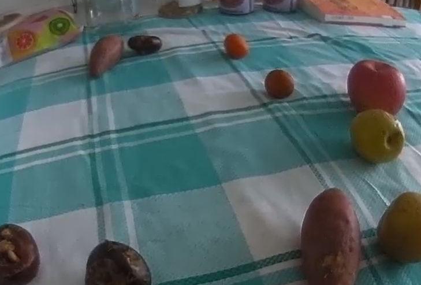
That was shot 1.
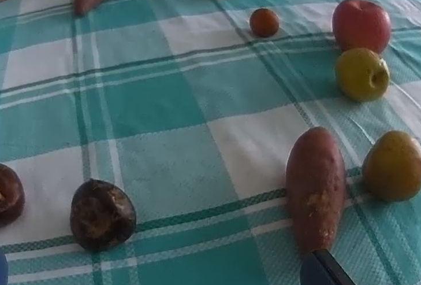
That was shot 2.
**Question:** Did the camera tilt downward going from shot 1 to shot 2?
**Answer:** Yes

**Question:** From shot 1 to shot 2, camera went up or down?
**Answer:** Down

